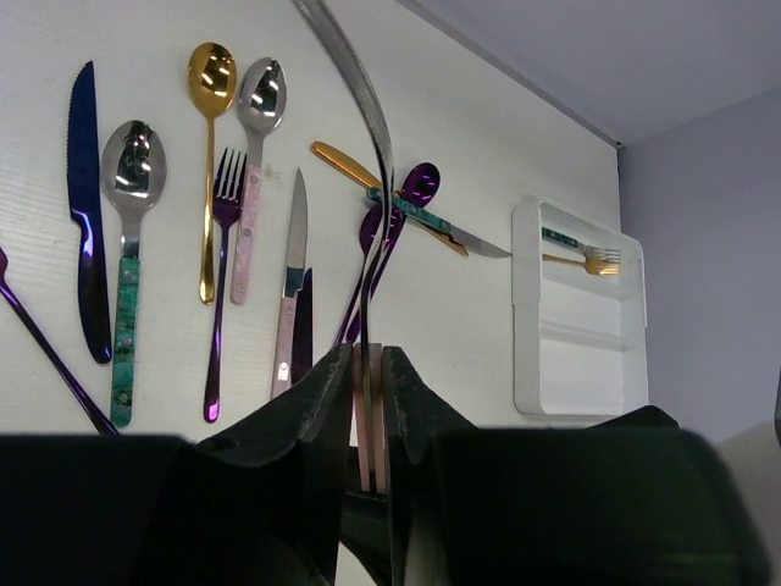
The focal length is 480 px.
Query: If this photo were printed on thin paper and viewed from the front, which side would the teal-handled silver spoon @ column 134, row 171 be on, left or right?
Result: left
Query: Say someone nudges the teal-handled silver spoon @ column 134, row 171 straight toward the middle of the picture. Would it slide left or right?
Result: right
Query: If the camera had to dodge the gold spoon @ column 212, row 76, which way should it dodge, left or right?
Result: right
